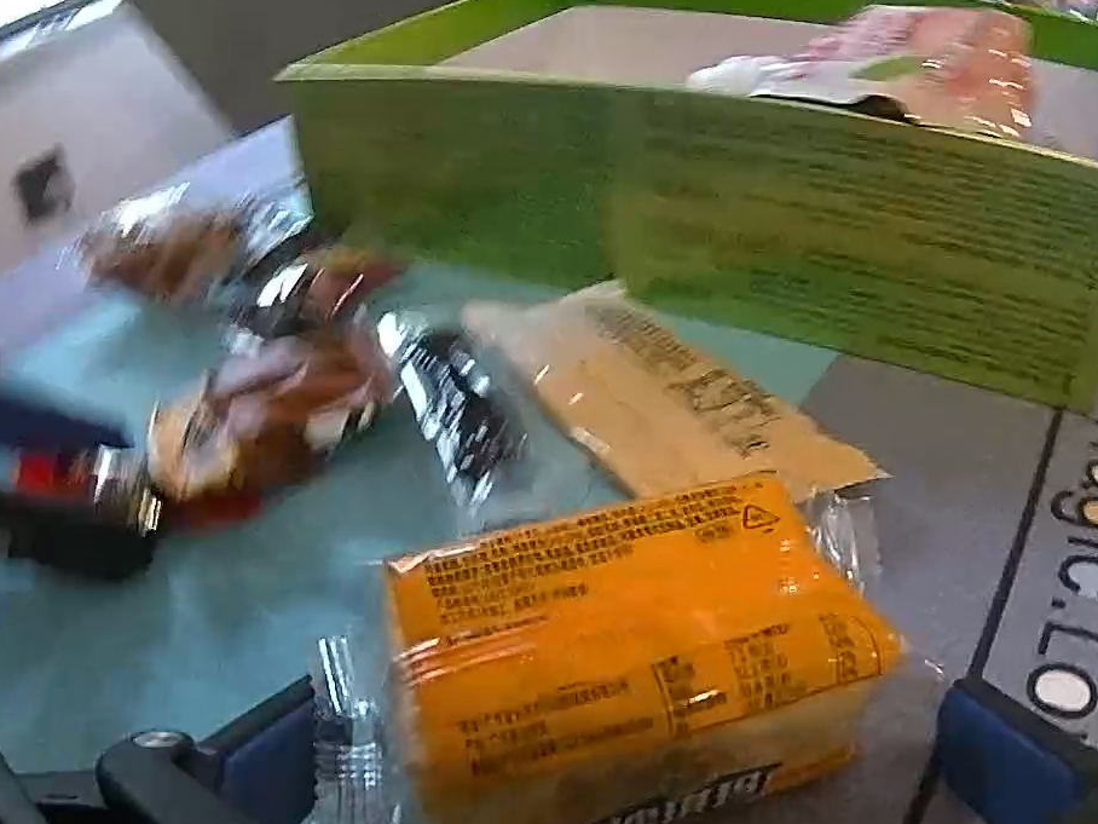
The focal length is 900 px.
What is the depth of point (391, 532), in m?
0.194
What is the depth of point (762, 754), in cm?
11.9
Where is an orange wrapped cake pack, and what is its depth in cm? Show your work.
Pixel: (624, 673)
Edges: (389, 733), (864, 598)
Size in pixels = sqrt((864 - 389)**2 + (733 - 598)**2) = 494 px
Actual size ~ 6.5 cm
Distance from the camera = focal length * actual size / size in pixels = 900 * 6.5 / 494 = 11.8 cm
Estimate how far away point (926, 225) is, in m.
0.206
